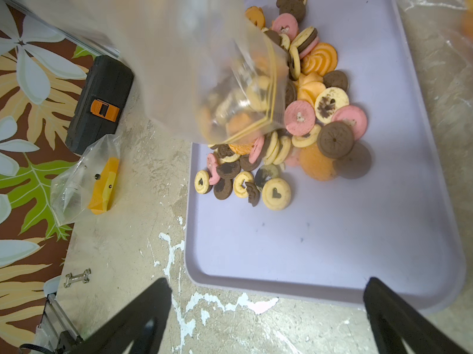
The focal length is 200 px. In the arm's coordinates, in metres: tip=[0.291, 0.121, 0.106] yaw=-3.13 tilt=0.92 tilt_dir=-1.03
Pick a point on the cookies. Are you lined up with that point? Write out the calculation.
Cookies: pixel (300, 118)
Going straight down, the gripper lands at: (328, 269)
Gap right in the image ≈ -0.009 m
Gap up in the image ≈ 0.126 m
Image right, in the arm's axes = (cos(yaw), sin(yaw)) = (cos(-3.13), sin(-3.13)) = (-1.000, -0.012)
Image up, in the arm's axes = (-sin(yaw), cos(yaw)) = (0.012, -1.000)
Move = gap right × image right + gap up × image up = -0.009 × (-1.000, -0.012) + 0.126 × (0.012, -1.000) = (0.011, -0.126) m
New position = tip + move = (0.291, 0.121) + (0.011, -0.126) = (0.302, -0.005) m
Length of the move = √(0.011² + (-0.126)²) = 0.126 m
Lined up (within 0.02 m)? 0.126 ≥ 0.02, so no
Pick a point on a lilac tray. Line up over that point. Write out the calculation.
Lilac tray: pixel (322, 239)
Going straight down, the gripper lands at: (328, 269)
Gap right in the image ≈ -0.004 m
Gap up in the image ≈ 0.023 m
Image right, in the arm's axes = (cos(yaw), sin(yaw)) = (cos(-3.13), sin(-3.13)) = (-1.000, -0.012)
Image up, in the arm's axes = (-sin(yaw), cos(yaw)) = (0.012, -1.000)
Move = gap right × image right + gap up × image up = -0.004 × (-1.000, -0.012) + 0.023 × (0.012, -1.000) = (0.004, -0.023) m
New position = tip + move = (0.291, 0.121) + (0.004, -0.023) = (0.295, 0.098) m
Length of the move = √(0.004² + (-0.023)²) = 0.023 m
Already lined up (within 0.02 m)? 0.023 ≥ 0.02, so no
